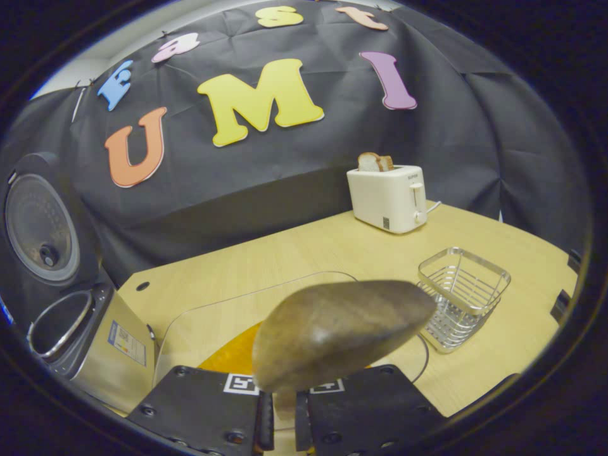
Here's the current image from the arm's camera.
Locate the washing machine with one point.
no washing machine visible
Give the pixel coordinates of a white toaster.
x=390, y=196
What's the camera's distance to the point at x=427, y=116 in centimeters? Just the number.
55
